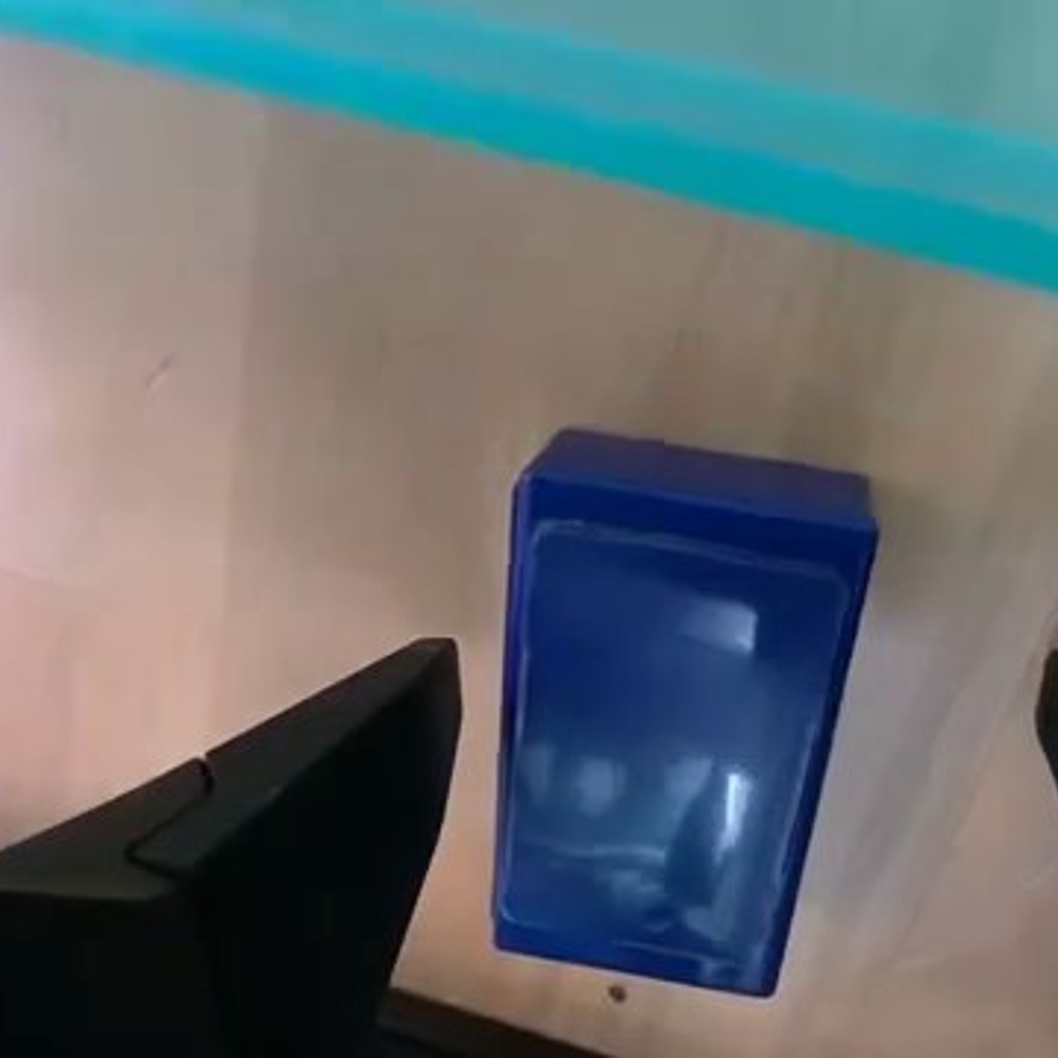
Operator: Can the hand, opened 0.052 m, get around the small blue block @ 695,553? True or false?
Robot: true
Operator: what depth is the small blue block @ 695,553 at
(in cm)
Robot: Depth: 9.6 cm.
